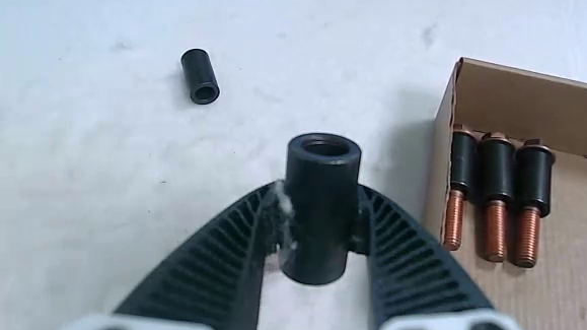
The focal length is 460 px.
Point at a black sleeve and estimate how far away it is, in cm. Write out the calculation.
Pixel: (322, 183)
Endpoints: (313, 285), (321, 133)
Apparent size = sqrt((321 - 313)^2 + (285 - 133)^2) = 152 px
Real size ≈ 4.3 cm
Distance = focal length * real size / apparent size = 460 * 4.3 / 152 = 13.0 cm
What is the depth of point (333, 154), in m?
0.136
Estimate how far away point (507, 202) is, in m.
0.236
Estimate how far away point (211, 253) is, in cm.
10.2
